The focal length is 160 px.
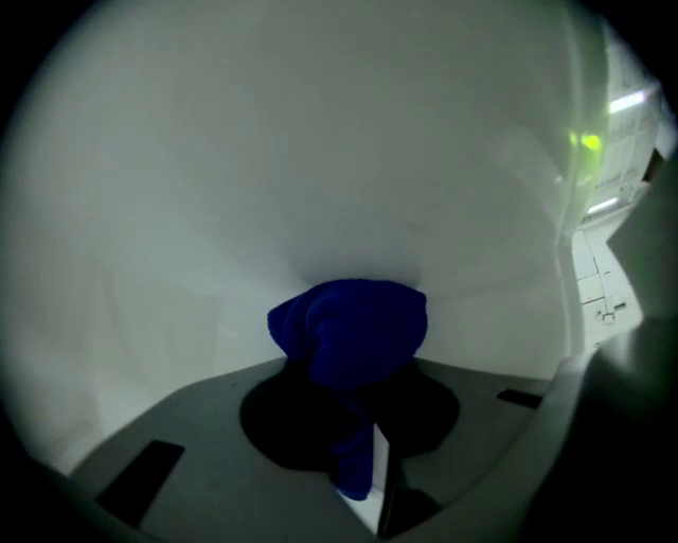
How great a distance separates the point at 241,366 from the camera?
0.310 ft
